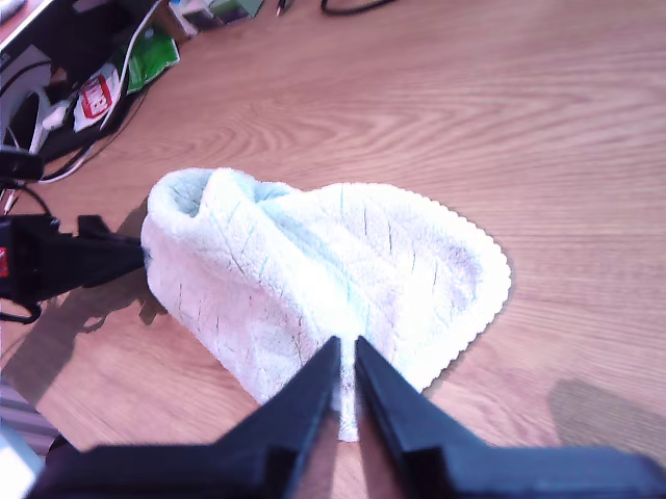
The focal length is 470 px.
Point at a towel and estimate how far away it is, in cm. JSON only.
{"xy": [313, 282], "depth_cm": 24.2}
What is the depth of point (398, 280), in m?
0.24
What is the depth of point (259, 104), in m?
0.44
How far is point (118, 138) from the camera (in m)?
0.62
